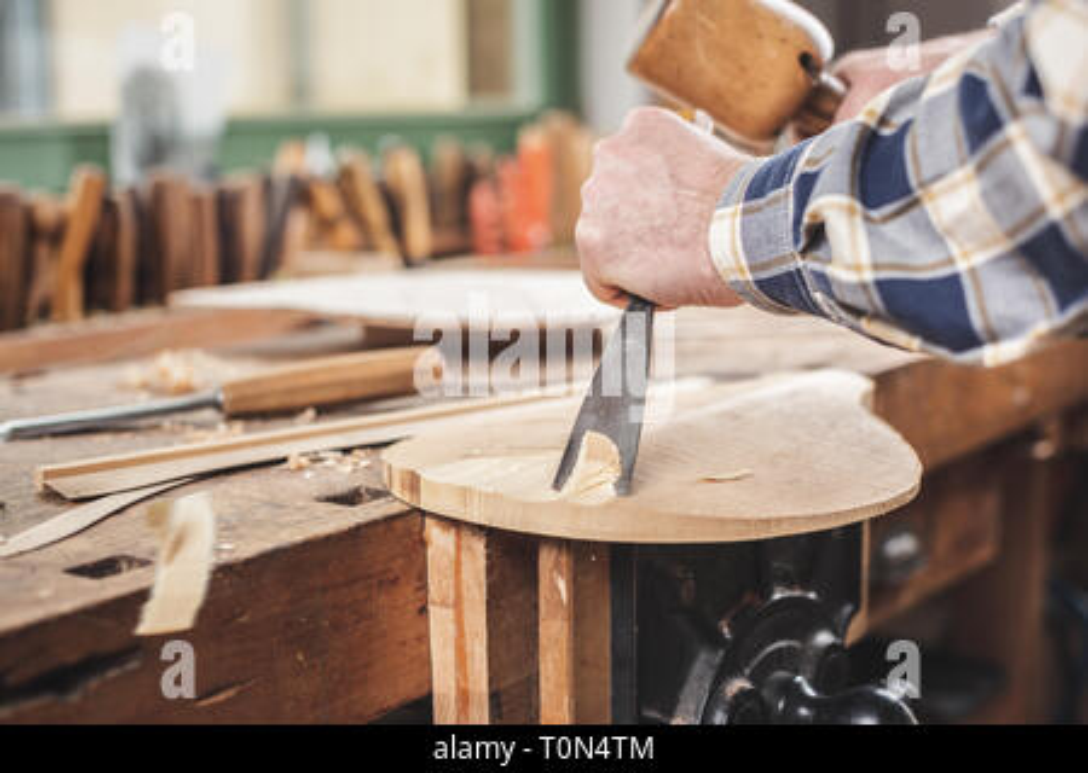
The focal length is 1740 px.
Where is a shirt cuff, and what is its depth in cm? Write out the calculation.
Pixel: (762, 237)
Edge pixels: (753, 163), (774, 312)
Apparent size = sqrt((774 - 753)**2 + (312 - 163)**2) = 150 px
Real size ~ 8.7 cm
Depth = focal length * real size / apparent size = 1740 * 8.7 / 150 = 100.9 cm
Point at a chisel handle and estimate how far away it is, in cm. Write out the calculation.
Pixel: (332, 380)
Edge pixels: (221, 399), (441, 361)
Apparent size = sqrt((441 - 221)**2 + (399 - 361)**2) = 223 px
Real size ~ 16.5 cm
Depth = focal length * real size / apparent size = 1740 * 16.5 / 223 = 128.7 cm
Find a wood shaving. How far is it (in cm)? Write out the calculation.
Pixel: (180, 564)
Edge pixels: (165, 634), (192, 496)
Apparent size = sqrt((192 - 165)**2 + (634 - 496)**2) = 141 px
Real size ~ 7.5 cm
Depth = focal length * real size / apparent size = 1740 * 7.5 / 141 = 92.6 cm
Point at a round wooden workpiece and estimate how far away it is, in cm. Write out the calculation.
Pixel: (680, 465)
Edge pixels: (390, 484), (912, 455)
Apparent size = sqrt((912 - 390)**2 + (484 - 455)**2) = 523 px
Real size ~ 32.0 cm
Depth = focal length * real size / apparent size = 1740 * 32.0 / 523 = 106.5 cm
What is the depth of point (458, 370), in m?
1.39
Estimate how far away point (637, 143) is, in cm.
107.6
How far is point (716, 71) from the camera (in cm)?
125.3
